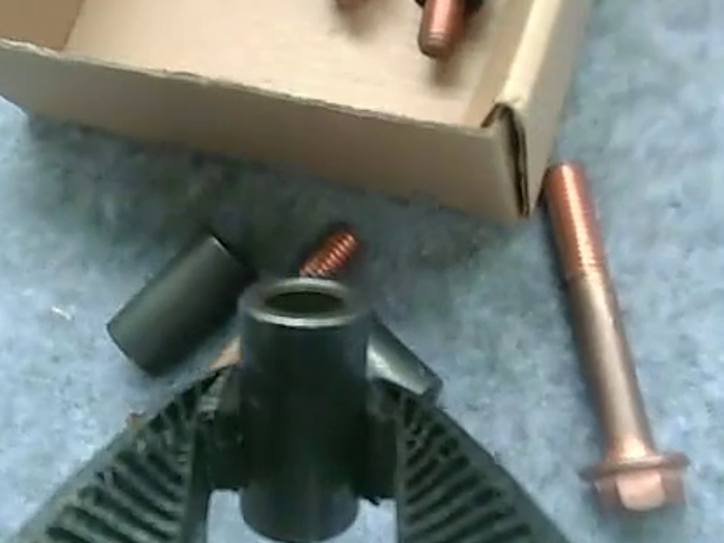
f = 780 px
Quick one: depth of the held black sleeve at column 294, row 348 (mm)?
105 mm
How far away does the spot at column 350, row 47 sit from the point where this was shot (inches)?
8.1 in
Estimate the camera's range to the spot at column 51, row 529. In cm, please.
8.8 cm
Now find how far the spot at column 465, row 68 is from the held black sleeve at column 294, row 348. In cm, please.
11.4 cm
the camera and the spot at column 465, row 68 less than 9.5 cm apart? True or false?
false
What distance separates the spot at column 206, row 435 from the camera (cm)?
11.0 cm
